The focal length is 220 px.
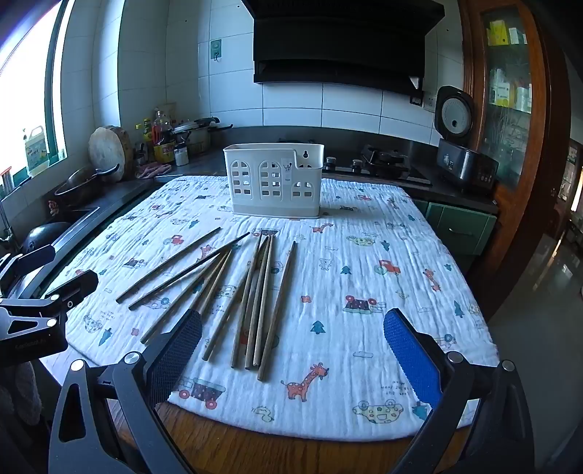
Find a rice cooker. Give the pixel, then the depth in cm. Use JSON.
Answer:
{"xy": [463, 152], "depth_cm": 68.5}

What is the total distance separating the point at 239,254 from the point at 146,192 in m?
0.740

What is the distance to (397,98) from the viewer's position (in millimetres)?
924

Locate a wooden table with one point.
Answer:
[292, 452]

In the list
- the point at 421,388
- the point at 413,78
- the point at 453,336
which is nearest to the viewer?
the point at 421,388

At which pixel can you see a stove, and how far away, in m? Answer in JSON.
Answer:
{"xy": [379, 163], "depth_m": 0.888}

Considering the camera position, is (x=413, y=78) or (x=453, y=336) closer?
(x=453, y=336)

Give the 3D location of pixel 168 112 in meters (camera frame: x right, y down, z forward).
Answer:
(-0.759, -0.843, 1.051)

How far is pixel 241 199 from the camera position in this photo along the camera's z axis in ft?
1.496

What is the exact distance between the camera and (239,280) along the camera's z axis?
308 mm

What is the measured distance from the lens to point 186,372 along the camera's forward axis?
191 millimetres

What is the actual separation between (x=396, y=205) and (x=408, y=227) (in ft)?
0.347

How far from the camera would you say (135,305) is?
257 millimetres

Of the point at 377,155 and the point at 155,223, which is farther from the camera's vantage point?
the point at 377,155

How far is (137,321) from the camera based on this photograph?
238 millimetres

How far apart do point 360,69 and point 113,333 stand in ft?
4.385

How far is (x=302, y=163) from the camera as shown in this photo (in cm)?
44.3

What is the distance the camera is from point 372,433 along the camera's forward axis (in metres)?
0.141

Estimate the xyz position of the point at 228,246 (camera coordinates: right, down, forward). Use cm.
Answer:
(-10.2, -0.4, 36.2)

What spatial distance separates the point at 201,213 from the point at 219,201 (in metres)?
0.071

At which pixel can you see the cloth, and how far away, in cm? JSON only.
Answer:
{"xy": [364, 292], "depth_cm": 29.0}
